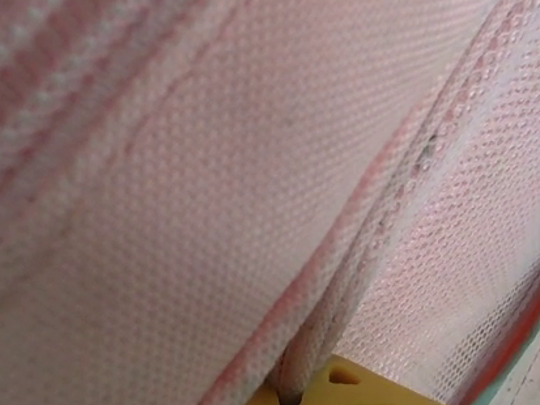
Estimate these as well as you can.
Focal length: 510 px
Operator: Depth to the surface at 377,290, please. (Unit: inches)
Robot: Estimated at 3.5in.
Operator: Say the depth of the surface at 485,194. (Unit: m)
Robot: It's roughly 0.101m from the lens.
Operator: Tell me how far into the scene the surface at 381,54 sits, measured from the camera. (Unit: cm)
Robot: Close to 6.6cm.
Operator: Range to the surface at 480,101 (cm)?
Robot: The depth is 8.3cm.
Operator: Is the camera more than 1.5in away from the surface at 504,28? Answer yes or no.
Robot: Yes
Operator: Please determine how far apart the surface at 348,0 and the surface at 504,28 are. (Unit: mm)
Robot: It's about 35mm.
